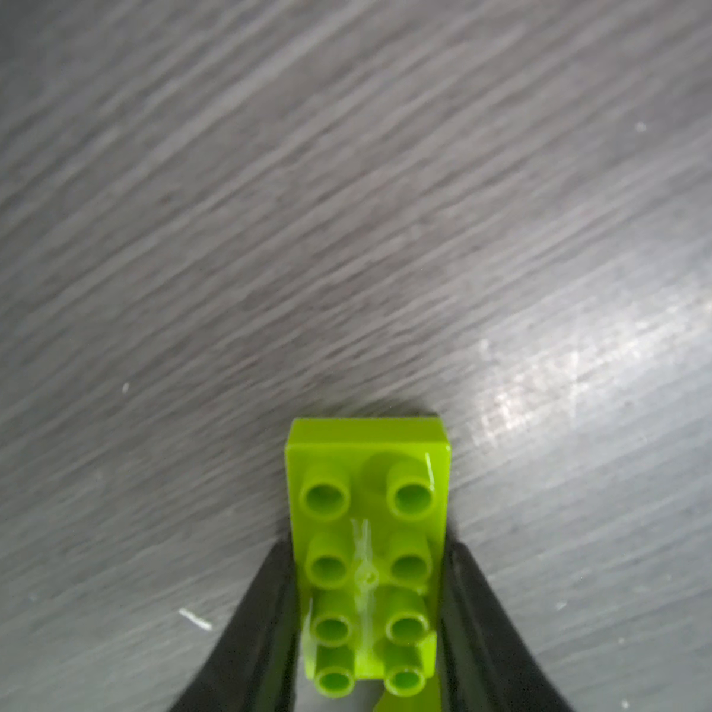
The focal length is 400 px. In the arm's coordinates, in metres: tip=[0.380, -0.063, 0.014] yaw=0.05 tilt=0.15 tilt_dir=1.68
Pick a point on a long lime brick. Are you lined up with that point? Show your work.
Long lime brick: at (369, 488)
Where the gripper would land: (361, 567)
Offset right in the picture ≈ 0.001 m
Offset up in the picture ≈ 0.029 m
Picture right, in the arm's axes = (cos(yaw), sin(yaw)) = (cos(0.05), sin(0.05)) = (0.999, 0.050)
Picture up, in the arm's axes = (-sin(yaw), cos(yaw)) = (-0.050, 0.999)
Move = offset right · picture right + offset up · picture up = 0.001 · (0.999, 0.050) + 0.029 · (-0.050, 0.999) = (0.000, 0.029) m
Goal = tip + move = (0.380, -0.063) + (0.000, 0.029) = (0.380, -0.034) m
Distance to move = √(0.000² + 0.029²) = 0.029 m
Lined up (within 0.02 m)? 0.029 ≥ 0.02, so no
